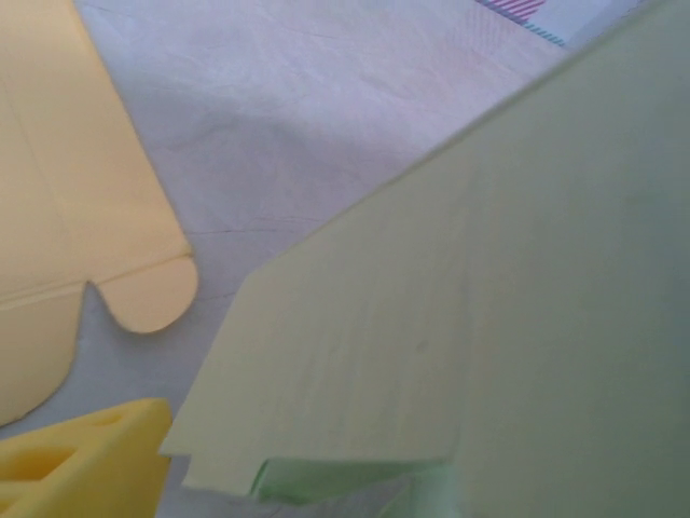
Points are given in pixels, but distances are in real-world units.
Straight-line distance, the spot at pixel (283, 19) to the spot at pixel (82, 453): 11 inches.
